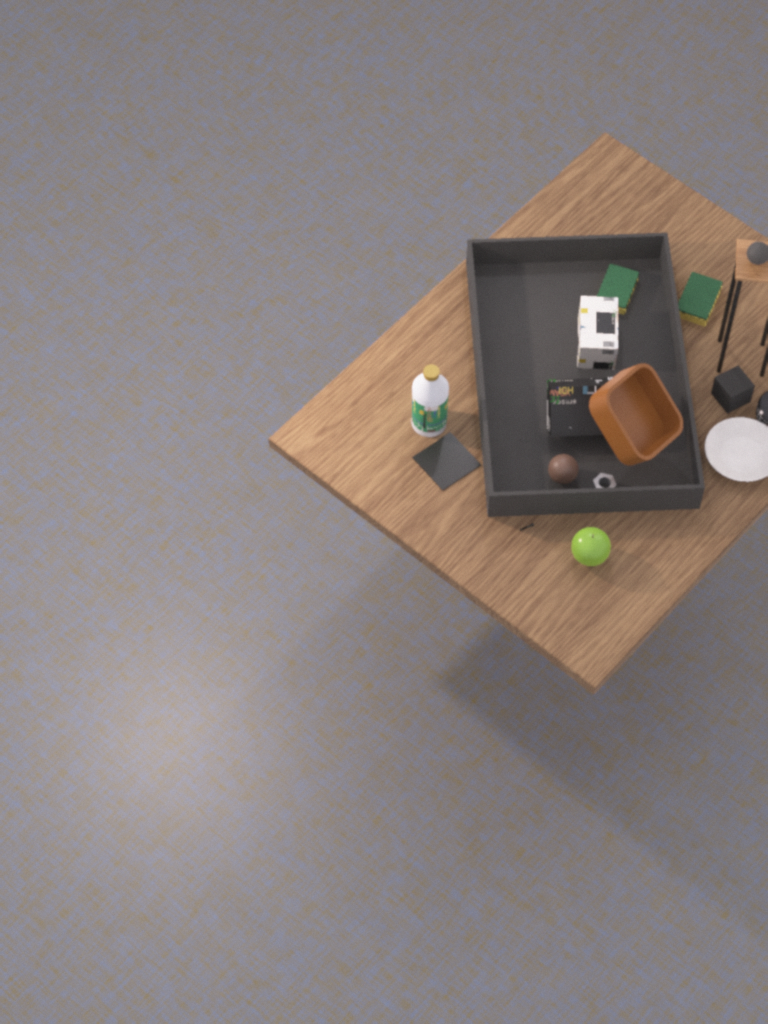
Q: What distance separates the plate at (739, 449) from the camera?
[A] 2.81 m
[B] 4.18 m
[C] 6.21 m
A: B
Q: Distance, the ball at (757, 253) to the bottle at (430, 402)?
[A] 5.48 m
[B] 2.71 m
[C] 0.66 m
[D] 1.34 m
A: C
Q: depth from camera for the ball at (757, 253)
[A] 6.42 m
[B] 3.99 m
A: B
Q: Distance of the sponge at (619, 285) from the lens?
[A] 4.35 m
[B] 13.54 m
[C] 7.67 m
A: A
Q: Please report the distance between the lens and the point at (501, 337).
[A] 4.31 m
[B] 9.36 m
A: A
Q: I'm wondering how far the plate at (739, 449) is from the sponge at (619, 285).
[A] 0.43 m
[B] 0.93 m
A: A
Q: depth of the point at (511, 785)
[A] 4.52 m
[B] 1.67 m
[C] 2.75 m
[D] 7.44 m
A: A
